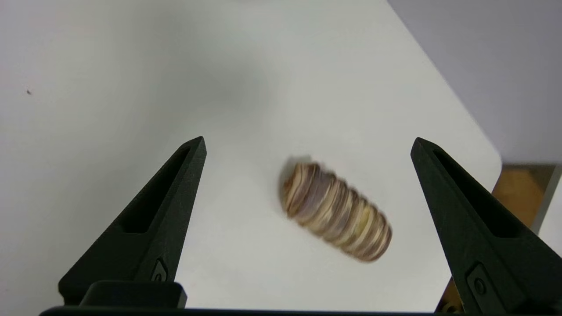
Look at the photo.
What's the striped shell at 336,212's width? 6.9 cm
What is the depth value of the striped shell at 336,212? 31.2 cm
